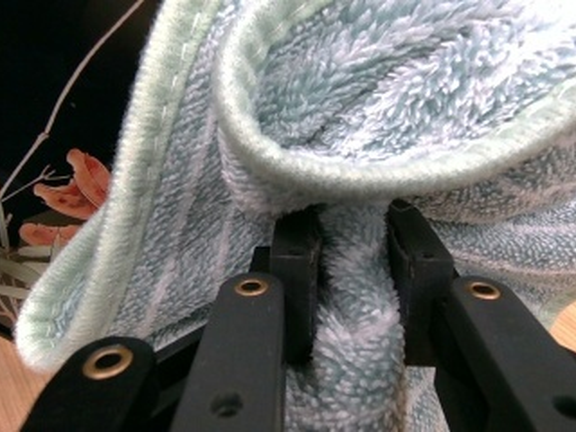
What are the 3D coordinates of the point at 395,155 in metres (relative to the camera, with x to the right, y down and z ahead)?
(0.023, -0.013, 0.082)

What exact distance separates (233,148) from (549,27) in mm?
70

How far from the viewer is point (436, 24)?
0.262 ft

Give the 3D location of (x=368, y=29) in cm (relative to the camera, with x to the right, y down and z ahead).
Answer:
(1.7, -3.9, 8.0)

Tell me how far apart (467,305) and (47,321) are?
96mm

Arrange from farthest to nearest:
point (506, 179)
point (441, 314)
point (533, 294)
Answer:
point (533, 294), point (506, 179), point (441, 314)

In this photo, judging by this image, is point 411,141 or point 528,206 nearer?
point 411,141

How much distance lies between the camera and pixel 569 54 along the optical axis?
0.075 m

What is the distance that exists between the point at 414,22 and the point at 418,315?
2.39 inches

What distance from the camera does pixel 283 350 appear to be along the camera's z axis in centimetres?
6.1

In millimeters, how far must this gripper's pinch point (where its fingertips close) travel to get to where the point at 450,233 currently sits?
32

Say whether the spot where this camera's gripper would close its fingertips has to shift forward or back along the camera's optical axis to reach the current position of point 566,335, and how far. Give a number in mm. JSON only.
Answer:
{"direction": "forward", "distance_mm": 82}

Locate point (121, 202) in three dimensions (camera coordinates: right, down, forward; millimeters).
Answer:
(-36, -3, 86)

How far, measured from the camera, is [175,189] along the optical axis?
0.293 ft

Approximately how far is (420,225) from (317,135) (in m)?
0.031

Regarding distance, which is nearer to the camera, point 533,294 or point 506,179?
point 506,179

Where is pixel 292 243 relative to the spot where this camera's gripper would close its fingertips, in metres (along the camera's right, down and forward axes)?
(-0.015, -0.003, -0.029)

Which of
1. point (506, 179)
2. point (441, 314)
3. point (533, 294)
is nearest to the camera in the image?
point (441, 314)

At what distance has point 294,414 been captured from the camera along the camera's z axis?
0.074 meters

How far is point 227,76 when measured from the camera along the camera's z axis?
7.7 centimetres

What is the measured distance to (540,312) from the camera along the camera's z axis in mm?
121

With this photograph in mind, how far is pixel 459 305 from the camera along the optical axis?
0.067 meters

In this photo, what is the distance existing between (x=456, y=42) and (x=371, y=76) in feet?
0.063

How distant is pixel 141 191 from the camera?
86mm

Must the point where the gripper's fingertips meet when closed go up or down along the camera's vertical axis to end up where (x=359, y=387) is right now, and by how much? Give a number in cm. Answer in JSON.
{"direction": "down", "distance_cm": 2.4}

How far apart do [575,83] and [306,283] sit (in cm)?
6.7

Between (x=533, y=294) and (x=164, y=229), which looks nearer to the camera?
(x=164, y=229)
